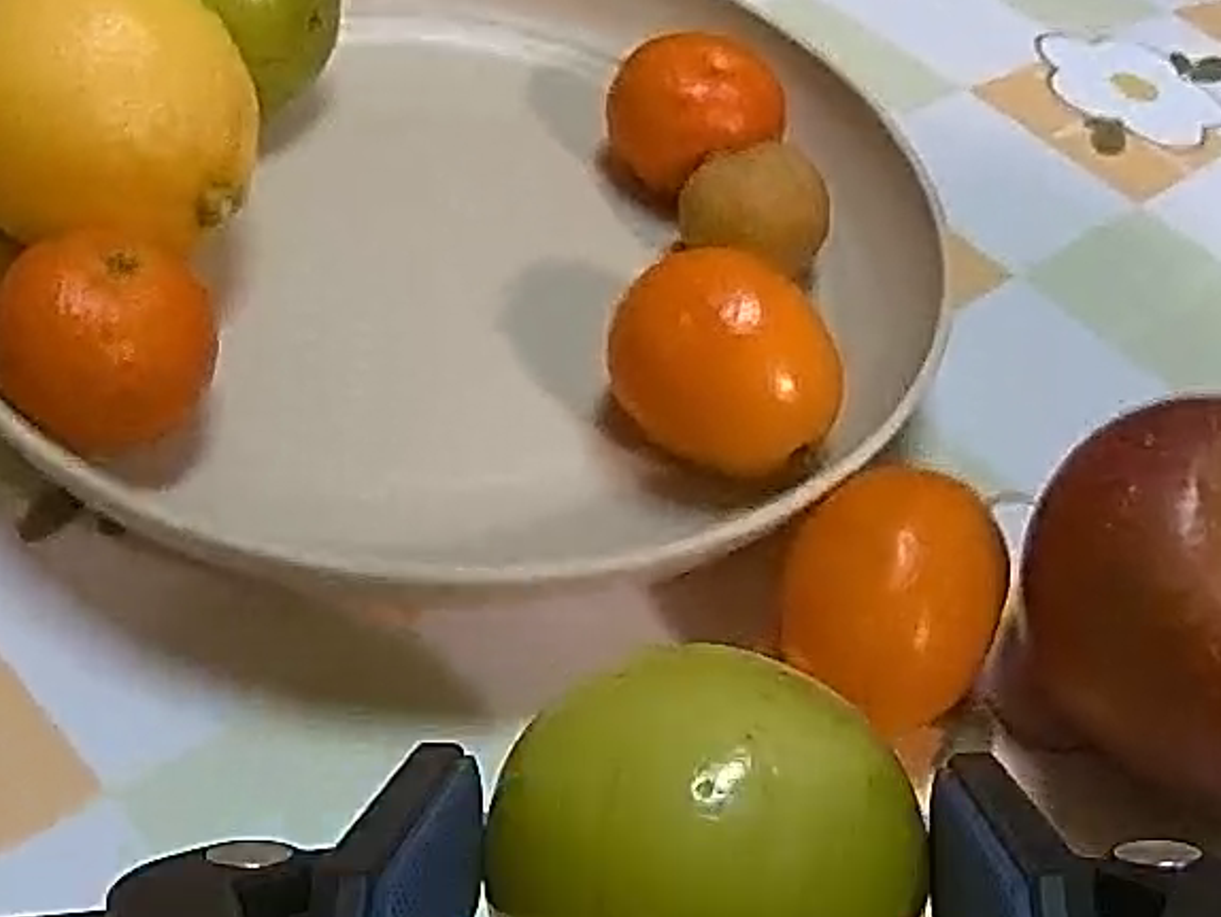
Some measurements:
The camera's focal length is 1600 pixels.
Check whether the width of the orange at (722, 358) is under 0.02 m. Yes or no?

no

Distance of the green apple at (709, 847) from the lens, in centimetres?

13.5 cm

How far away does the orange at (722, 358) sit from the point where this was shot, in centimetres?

26.1 cm

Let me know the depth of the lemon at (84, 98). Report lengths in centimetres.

25.1 cm

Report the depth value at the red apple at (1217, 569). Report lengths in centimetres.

22.1 cm

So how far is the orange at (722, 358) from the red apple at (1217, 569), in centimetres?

8.7 cm

